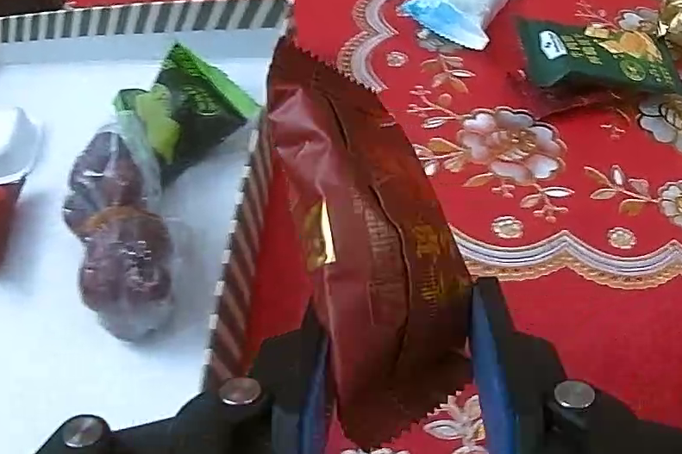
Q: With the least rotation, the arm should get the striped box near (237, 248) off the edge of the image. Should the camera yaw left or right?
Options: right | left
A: right
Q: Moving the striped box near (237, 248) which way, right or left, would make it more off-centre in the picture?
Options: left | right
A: left
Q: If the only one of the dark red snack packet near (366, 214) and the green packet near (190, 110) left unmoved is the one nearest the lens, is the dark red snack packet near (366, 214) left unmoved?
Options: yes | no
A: yes
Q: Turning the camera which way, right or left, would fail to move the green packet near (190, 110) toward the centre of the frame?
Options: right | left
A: right
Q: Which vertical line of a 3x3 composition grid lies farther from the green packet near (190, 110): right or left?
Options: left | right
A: right
